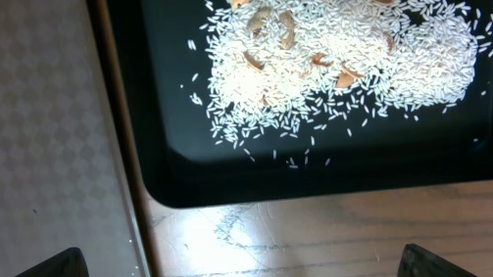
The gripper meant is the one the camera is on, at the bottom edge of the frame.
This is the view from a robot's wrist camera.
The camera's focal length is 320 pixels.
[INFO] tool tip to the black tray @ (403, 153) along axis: 15.6 centimetres
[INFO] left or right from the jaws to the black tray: right
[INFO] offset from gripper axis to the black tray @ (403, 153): 13.0 centimetres to the right; 2.8 centimetres down
